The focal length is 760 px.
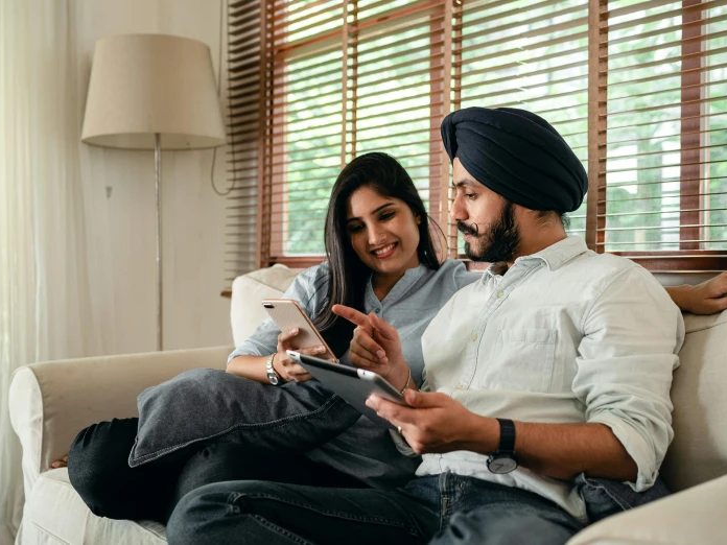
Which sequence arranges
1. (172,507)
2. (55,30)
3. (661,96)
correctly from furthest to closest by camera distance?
(55,30) → (661,96) → (172,507)

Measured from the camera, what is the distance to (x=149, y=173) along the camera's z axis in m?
3.13

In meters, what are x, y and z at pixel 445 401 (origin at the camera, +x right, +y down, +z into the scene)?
(0.12, 0.20, 1.14)

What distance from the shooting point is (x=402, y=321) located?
1811mm

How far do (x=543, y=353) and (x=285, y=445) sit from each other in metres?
0.60

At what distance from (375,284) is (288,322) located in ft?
1.51

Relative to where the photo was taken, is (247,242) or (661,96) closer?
(661,96)

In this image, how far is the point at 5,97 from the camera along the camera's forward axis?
8.69 ft

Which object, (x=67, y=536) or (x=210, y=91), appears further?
(x=210, y=91)

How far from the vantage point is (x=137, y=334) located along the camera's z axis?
3111mm

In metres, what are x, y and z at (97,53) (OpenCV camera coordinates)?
(-0.96, -0.79, 2.74)

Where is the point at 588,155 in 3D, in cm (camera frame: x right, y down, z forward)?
(60, -31, 200)

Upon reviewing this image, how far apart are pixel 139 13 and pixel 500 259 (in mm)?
2229

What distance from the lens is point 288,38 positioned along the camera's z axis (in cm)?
306

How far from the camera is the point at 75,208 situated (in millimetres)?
2864

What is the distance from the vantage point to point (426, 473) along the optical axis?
1394 mm

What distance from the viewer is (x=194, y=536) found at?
1.19 m

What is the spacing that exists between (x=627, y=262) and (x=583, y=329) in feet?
0.52

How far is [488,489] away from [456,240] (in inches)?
46.5

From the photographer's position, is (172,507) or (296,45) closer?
(172,507)

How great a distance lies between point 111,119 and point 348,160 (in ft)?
2.75

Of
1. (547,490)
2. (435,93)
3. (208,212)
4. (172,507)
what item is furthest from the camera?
(208,212)

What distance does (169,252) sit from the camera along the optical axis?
3219mm
